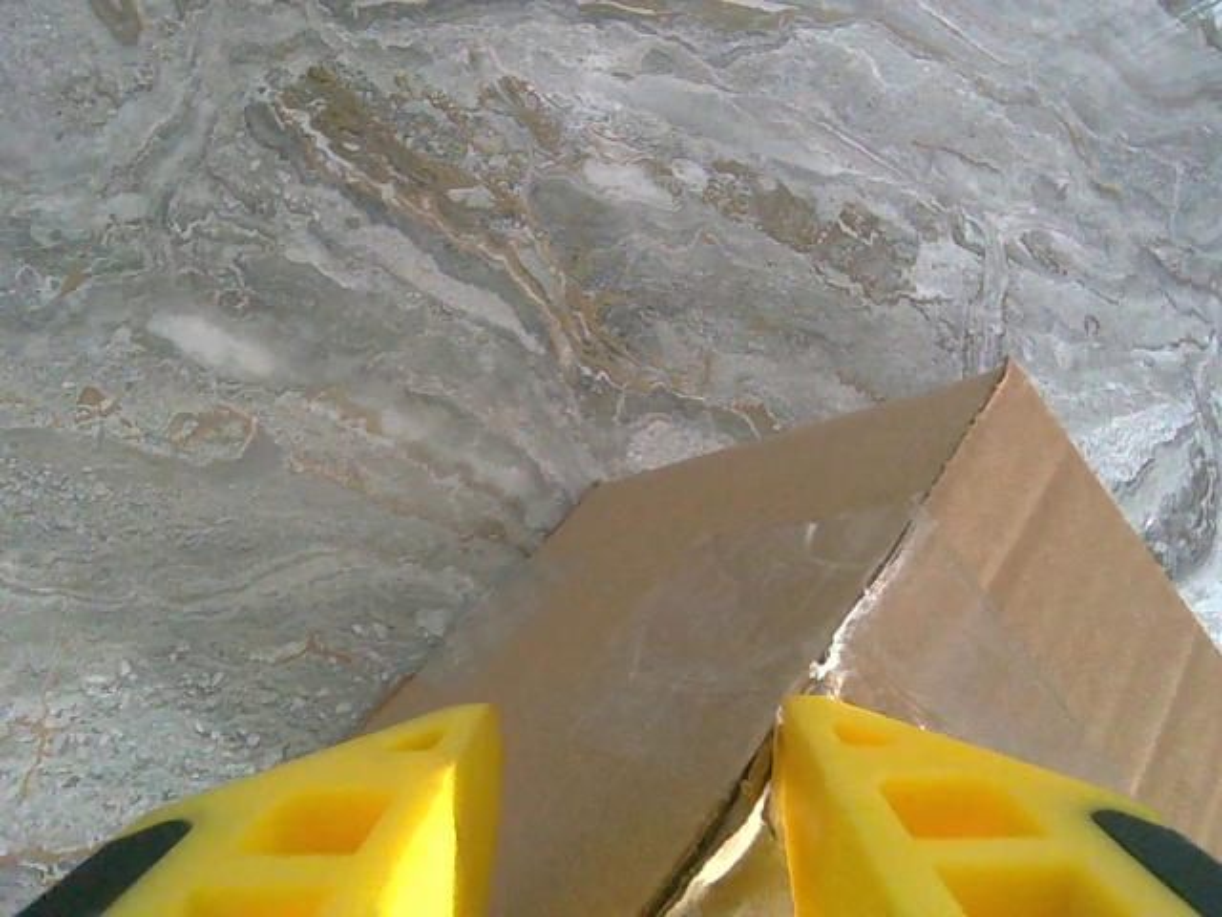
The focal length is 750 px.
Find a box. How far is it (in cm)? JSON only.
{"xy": [919, 558], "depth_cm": 10.2}
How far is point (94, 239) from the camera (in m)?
0.205
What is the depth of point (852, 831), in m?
0.061
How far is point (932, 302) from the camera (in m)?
0.360
